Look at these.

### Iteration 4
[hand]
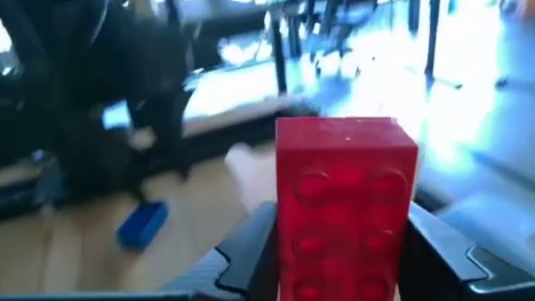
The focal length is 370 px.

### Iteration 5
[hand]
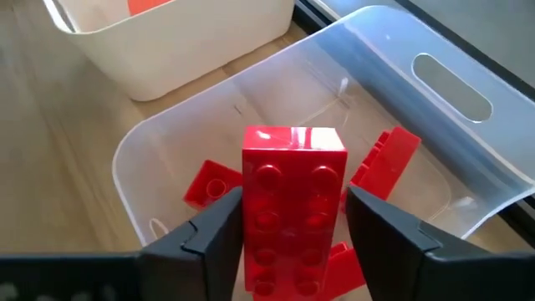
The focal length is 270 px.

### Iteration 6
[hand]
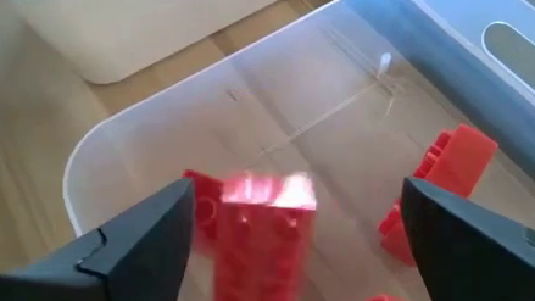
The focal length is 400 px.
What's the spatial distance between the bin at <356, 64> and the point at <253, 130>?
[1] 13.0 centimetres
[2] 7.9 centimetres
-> 2
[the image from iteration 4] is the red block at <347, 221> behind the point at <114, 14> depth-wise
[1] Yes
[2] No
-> 2
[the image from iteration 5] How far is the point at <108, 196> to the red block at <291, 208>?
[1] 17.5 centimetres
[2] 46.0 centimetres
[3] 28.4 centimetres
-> 1
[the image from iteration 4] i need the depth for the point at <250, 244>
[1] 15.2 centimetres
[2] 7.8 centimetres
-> 2
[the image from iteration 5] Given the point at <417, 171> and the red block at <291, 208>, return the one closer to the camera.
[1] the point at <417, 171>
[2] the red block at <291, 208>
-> 2
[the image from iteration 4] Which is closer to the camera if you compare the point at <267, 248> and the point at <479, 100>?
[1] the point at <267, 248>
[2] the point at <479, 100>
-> 1
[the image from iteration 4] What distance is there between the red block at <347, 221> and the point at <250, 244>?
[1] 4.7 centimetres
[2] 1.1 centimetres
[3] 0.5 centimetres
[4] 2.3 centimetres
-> 4
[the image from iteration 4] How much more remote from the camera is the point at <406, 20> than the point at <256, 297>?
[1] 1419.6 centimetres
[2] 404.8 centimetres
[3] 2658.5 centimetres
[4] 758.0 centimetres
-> 2
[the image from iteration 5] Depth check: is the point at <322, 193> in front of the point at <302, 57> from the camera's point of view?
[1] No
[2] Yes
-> 2
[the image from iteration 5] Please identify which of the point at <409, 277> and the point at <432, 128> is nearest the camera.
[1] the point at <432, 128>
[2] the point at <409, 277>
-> 2
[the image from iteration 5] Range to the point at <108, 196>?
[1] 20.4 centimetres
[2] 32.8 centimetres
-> 1
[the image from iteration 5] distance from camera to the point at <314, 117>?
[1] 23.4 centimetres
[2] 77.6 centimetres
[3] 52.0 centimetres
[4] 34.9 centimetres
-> 1
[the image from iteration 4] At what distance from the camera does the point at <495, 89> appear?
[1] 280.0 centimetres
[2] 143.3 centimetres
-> 1
